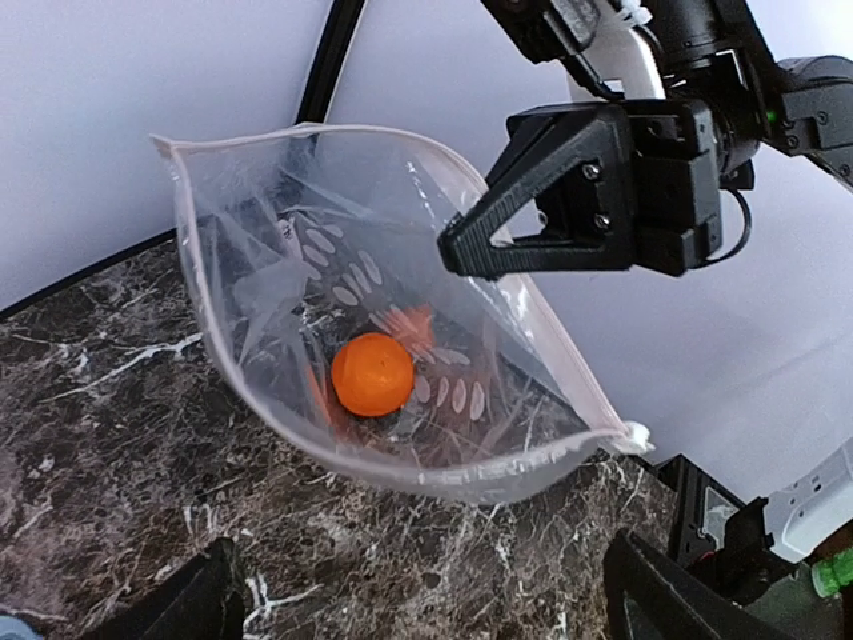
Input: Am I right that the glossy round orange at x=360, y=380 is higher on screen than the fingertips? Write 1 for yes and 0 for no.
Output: 1
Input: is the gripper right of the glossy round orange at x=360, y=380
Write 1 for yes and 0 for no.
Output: 1
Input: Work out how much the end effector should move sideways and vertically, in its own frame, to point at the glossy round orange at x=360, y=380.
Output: left: 52 millimetres, down: 121 millimetres
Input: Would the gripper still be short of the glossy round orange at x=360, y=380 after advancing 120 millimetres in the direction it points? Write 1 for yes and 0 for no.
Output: 1
